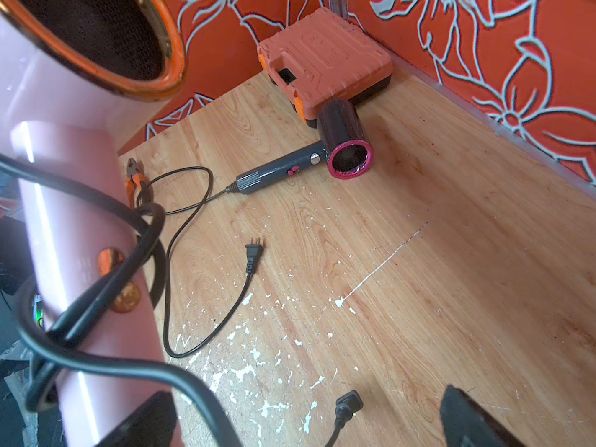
Question: remaining gripper advance to the plug @ (349, 403)? Use mm. A rough figure will do.
Answer: 154 mm

Question: Can you confirm the plug @ (349, 403) lies to the right of the end effector?
Answer: Yes

